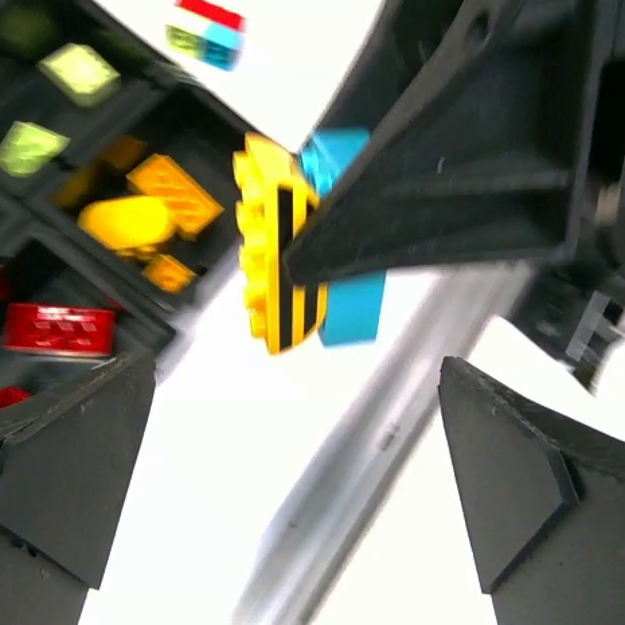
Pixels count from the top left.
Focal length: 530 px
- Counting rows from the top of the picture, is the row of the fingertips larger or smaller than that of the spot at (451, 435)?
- Smaller.
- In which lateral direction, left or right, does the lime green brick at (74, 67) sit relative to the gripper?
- Left.
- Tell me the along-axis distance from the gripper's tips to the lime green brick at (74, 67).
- 33.3 centimetres.
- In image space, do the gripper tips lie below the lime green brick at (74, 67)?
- Yes.
